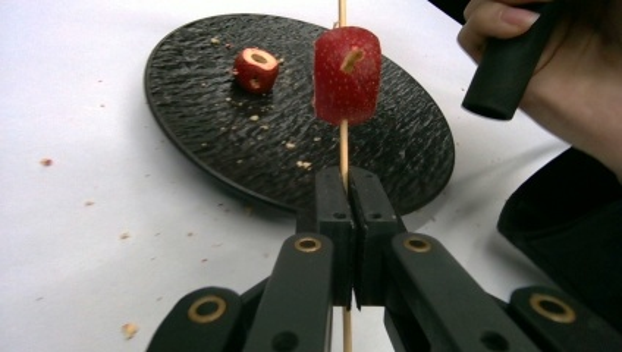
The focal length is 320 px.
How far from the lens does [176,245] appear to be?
14.3 centimetres

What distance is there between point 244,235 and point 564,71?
16.6cm

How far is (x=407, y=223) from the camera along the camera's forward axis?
0.631 ft

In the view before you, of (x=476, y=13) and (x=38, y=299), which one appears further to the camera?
(x=476, y=13)

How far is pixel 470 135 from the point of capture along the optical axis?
0.935ft

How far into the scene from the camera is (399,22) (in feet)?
1.401

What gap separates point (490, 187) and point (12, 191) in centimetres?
28.8

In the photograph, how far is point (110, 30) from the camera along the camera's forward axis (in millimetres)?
234

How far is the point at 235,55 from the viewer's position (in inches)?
9.30

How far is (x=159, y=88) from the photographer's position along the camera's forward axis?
0.574ft

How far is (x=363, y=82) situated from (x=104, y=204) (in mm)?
131

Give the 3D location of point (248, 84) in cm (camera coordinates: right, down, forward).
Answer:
(-4.1, -6.1, 21.0)

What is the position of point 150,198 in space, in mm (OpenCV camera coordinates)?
(-79, 11, 155)

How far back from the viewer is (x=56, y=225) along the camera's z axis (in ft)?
0.440

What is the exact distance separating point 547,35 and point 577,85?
2.6 cm

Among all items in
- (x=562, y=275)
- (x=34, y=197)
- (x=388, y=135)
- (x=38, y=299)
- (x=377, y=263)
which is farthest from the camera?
(x=388, y=135)

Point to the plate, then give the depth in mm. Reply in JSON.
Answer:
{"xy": [220, 138], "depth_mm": 173}

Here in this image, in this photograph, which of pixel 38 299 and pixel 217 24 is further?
pixel 217 24

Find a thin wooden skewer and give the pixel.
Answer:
(342, 150)
